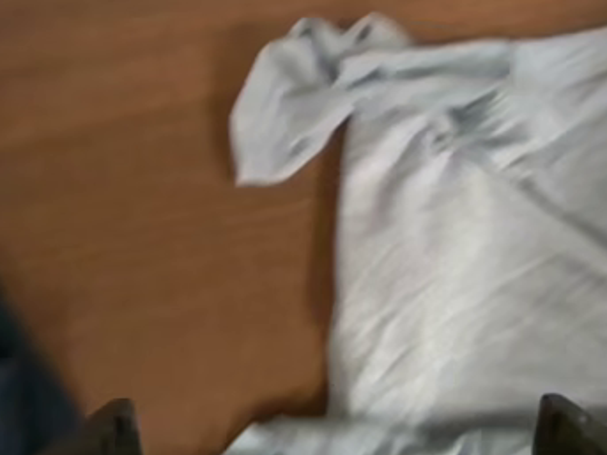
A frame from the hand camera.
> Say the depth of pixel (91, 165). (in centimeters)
35.6 centimetres.
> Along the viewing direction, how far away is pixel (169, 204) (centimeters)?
34.9 centimetres.
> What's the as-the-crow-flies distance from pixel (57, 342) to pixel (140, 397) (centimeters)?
5.7 centimetres.
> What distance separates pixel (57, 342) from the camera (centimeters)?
33.4 centimetres.
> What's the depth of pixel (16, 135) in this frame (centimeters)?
36.2 centimetres.
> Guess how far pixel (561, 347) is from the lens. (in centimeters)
32.3 centimetres.
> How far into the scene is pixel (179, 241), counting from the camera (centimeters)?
34.4 centimetres.
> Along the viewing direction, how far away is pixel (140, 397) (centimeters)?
32.7 centimetres.
